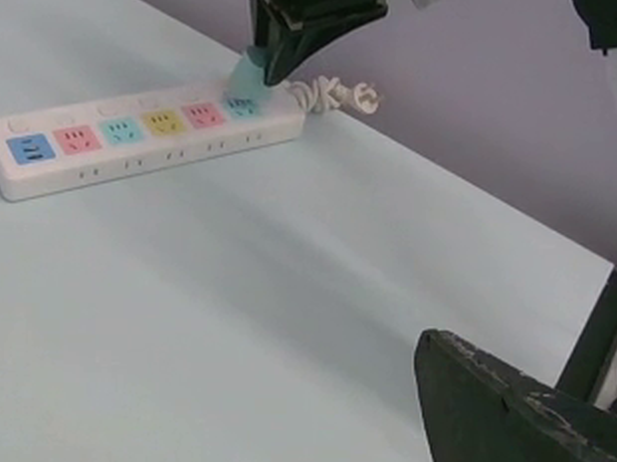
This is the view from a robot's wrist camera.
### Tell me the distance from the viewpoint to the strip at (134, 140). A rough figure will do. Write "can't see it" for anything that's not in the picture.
68 centimetres

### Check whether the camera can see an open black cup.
nope

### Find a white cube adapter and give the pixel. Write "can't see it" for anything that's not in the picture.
can't see it

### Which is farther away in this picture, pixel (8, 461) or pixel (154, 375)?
pixel (154, 375)

